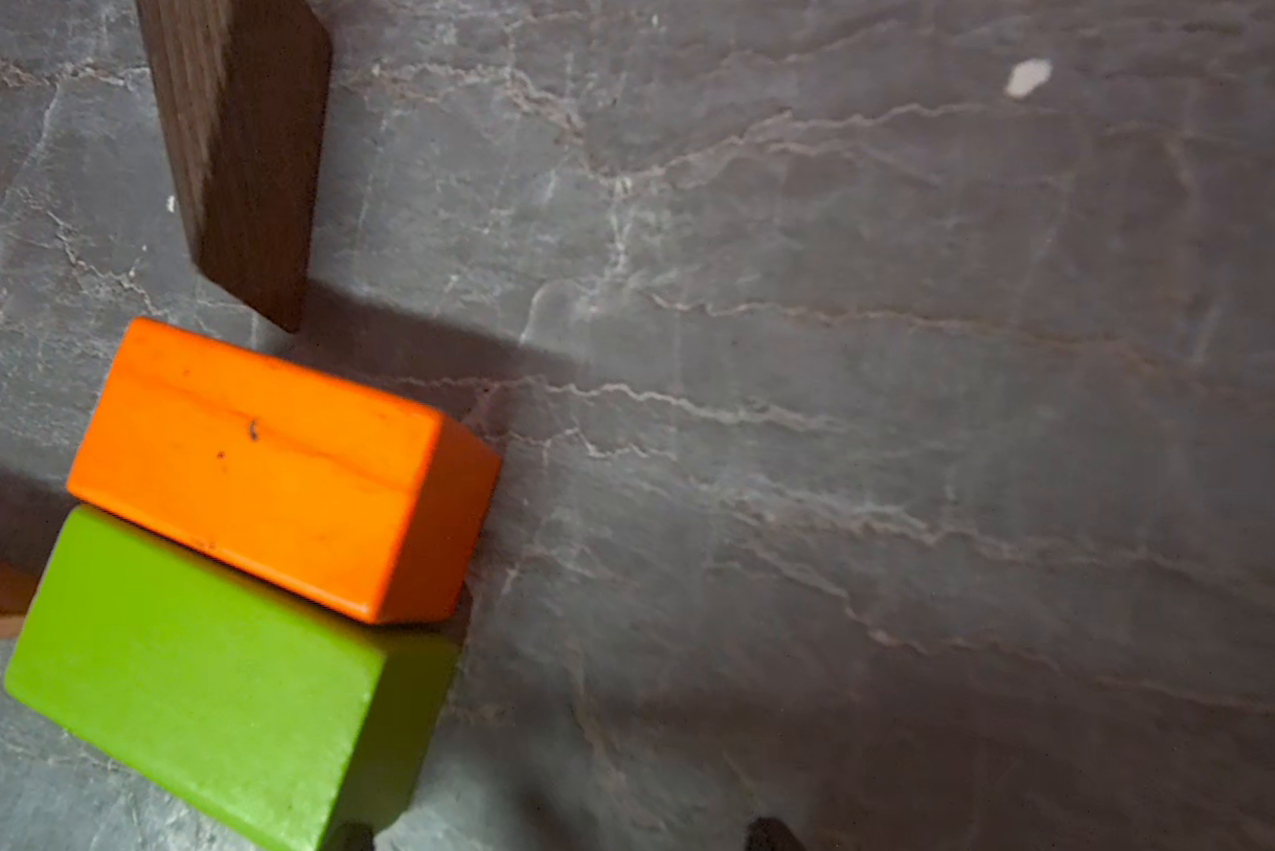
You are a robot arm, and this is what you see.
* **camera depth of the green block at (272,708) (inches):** 4
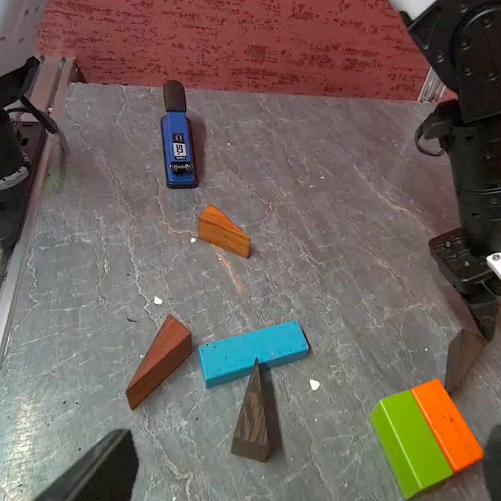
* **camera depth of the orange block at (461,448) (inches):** 11
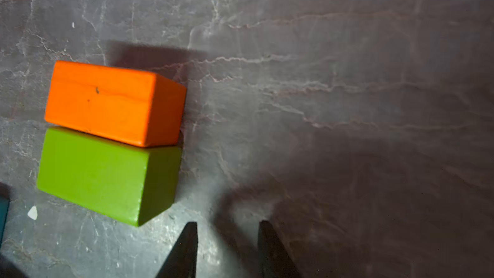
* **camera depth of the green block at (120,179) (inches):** 4
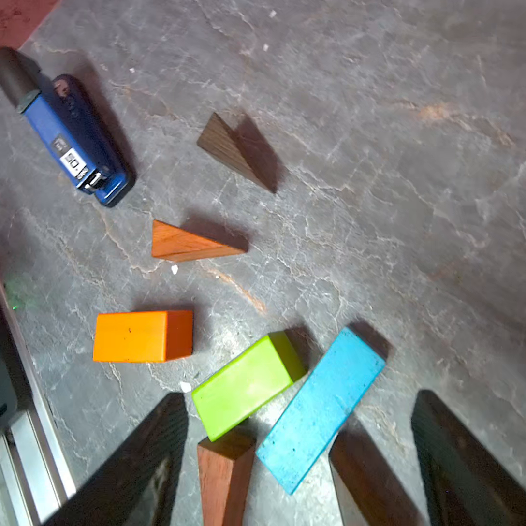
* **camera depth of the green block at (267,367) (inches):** 7
